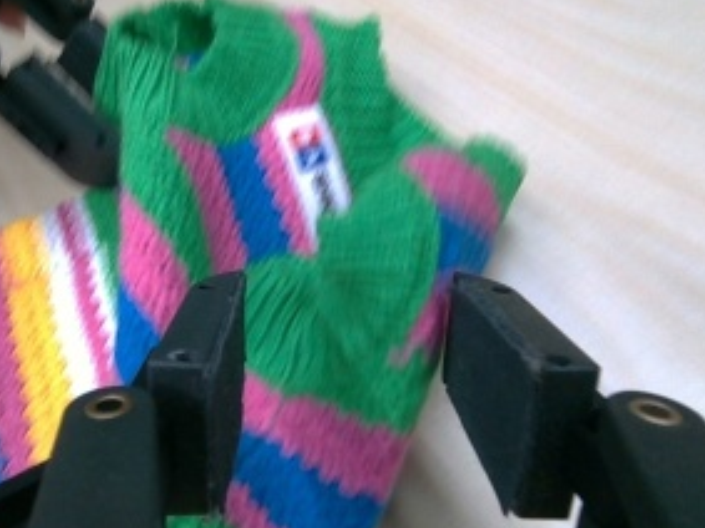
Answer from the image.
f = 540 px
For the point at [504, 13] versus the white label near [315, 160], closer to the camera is the white label near [315, 160].
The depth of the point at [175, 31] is 159 millimetres.
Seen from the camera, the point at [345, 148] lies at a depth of 164 millimetres.
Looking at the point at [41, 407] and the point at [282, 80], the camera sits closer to the point at [41, 407].
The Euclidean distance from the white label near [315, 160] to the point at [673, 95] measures 112 millimetres.
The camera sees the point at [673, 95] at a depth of 177 millimetres.
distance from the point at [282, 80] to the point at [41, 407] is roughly 116 millimetres
